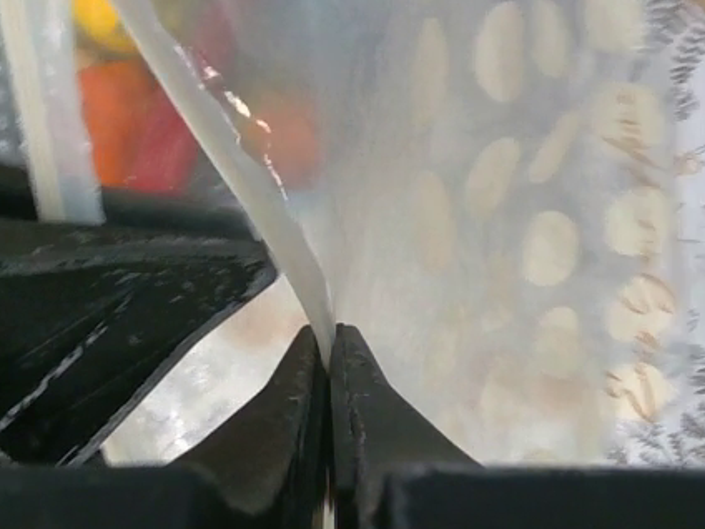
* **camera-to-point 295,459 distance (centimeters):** 8.2
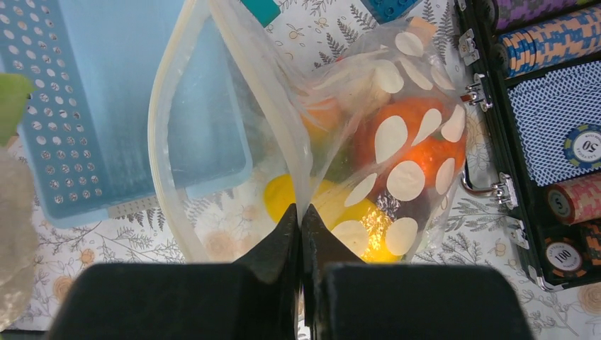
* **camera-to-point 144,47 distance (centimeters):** 34.6
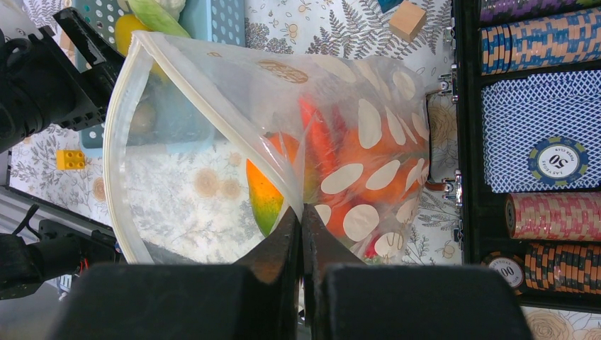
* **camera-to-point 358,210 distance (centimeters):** 18.8
